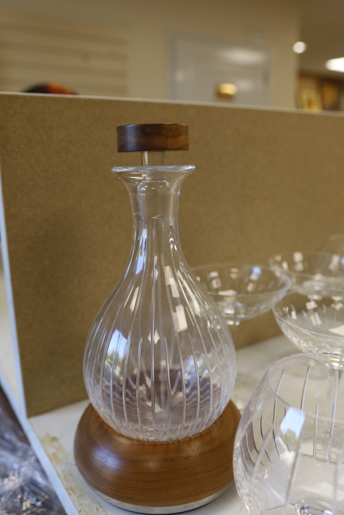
[request] Give the true size of the glass decanter at pixel column 158, row 314 along its longest axis. Report lengths in millimeters. Format: JSON
[reply] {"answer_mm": 268}
[request] Sanity check: how long is the decanter rim really, in millimeters? Format: JSON
[reply] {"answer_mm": 68}
